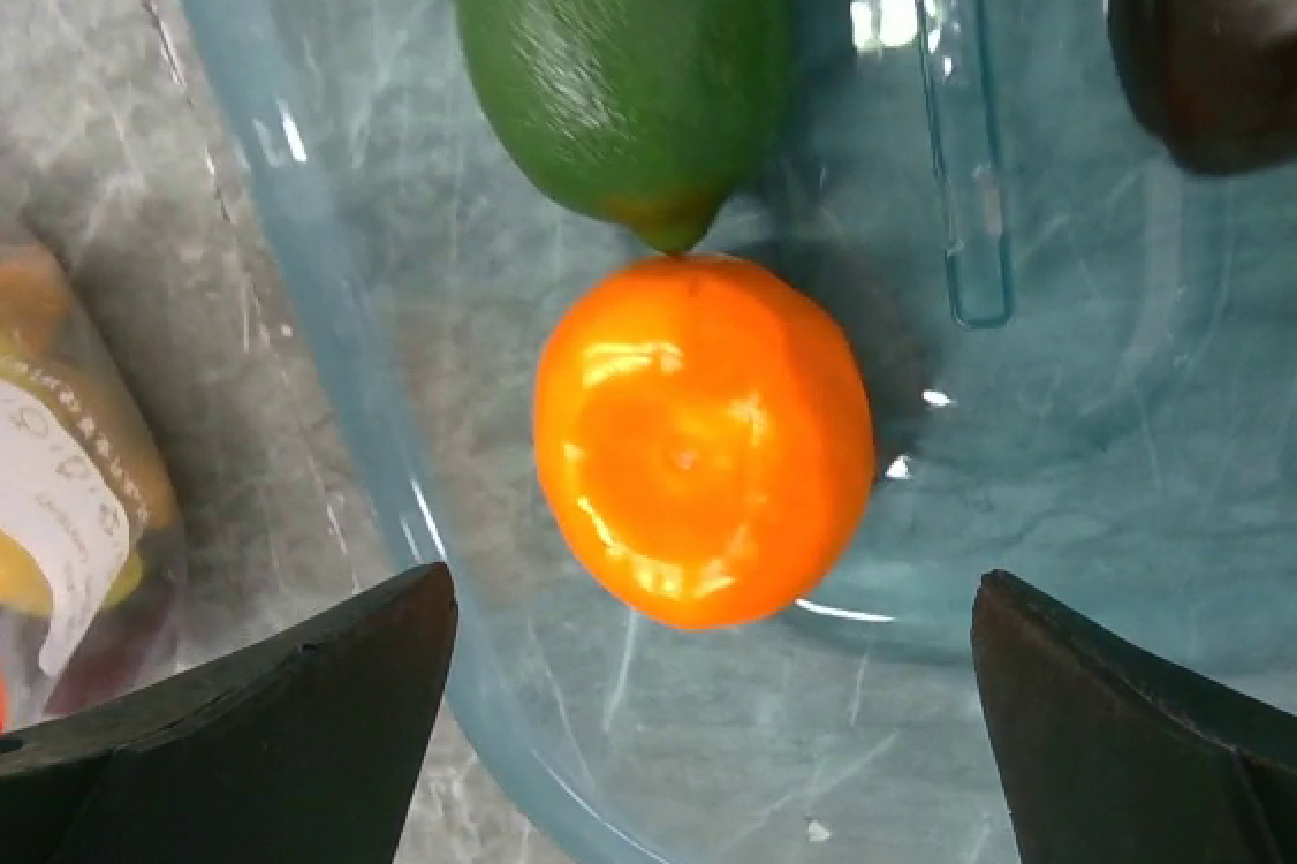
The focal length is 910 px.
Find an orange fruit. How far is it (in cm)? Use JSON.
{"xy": [703, 436], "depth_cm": 18.6}
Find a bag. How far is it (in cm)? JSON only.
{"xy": [84, 526], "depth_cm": 25.1}
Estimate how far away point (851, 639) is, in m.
0.27
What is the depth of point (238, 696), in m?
0.09
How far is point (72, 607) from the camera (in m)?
0.24
